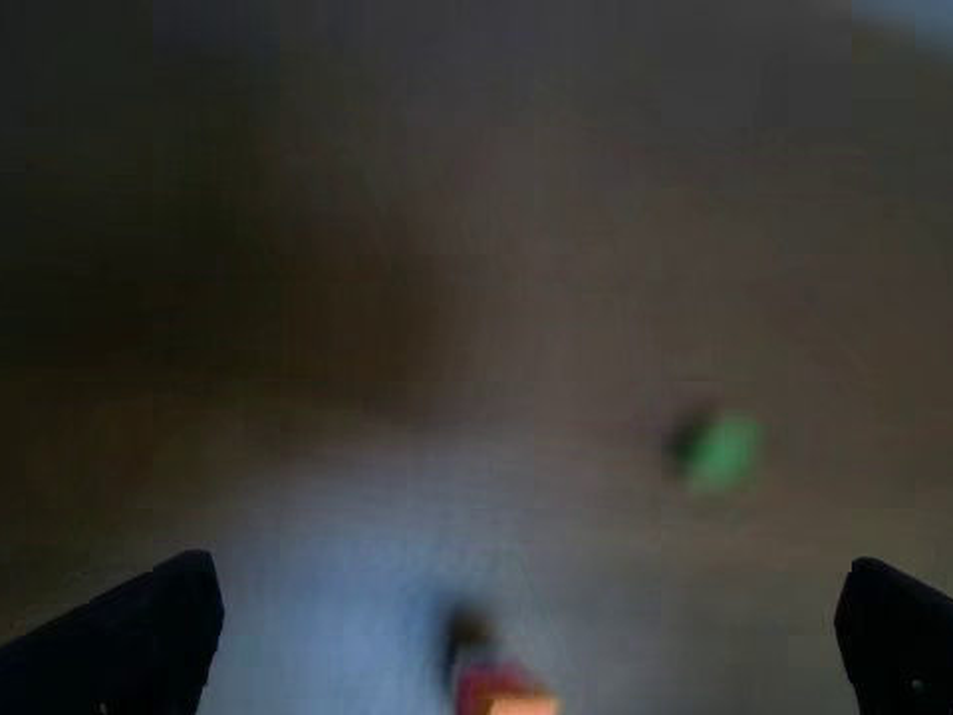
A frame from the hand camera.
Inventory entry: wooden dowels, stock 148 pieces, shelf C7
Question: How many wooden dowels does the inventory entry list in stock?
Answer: The entry lists 148 pieces in stock.

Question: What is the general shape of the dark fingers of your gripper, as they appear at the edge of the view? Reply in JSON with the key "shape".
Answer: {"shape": "tapered with a rounded tip"}

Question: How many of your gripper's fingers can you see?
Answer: I can see two of my gripper's fingers.

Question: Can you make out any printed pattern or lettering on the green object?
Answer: No, the green object looks plain, with no pattern or lettering that I can make out.

Question: what's the forward distance to the green cube located at [717, 447] from the fingertips along the tool axis
(Unit: meters) No need to be exact.
Answer: 0.27

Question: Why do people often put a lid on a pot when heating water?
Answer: A lid keeps the heat in, so the water boils sooner.

Question: For the next grasp on the green cube located at [717, 447], shift left or shift right?
Answer: right

